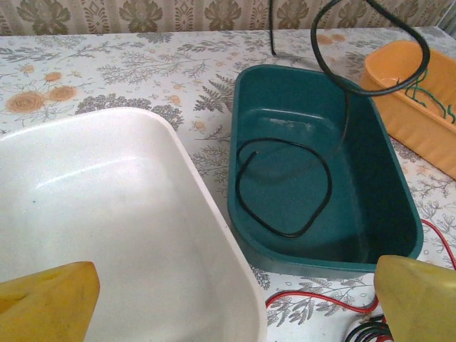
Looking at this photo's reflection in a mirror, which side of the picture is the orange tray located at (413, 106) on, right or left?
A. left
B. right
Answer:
A
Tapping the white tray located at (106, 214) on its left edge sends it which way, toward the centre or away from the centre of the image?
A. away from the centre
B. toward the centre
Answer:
B
